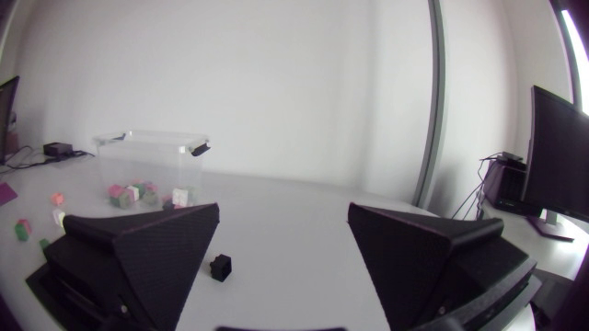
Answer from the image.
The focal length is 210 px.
Am I right that the point at [173, 113] is closer to the camera than the black brick at [219, 267], or not? (Y/N) N
Am I right that the point at [378, 33] is closer to the camera than the point at [213, 214], or not? (Y/N) N
Find the distance between the point at [352, 154] and the camera. 0.816 m
Range to the point at [342, 71]? 0.739 m
If I'm looking through this camera, how far away is the point at [213, 77]? 0.732 m
Less than 0.5 m from the camera: is that where the point at [408, 131] is? (Y/N) N
